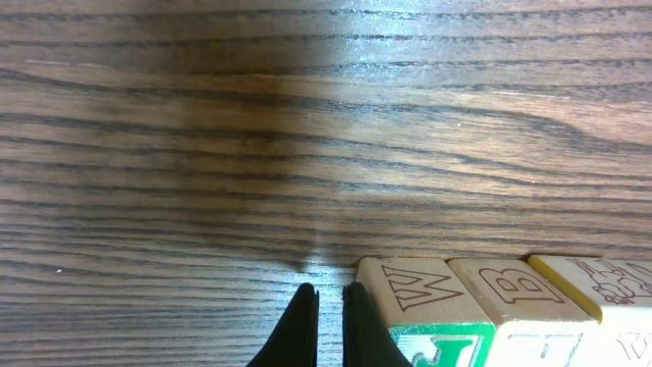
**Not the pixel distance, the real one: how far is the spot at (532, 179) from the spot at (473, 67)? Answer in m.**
roughly 0.042 metres

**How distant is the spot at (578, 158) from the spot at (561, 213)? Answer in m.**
roughly 0.019 metres

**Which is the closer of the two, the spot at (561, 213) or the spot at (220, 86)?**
the spot at (220, 86)

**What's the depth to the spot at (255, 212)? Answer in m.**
roughly 0.097 metres

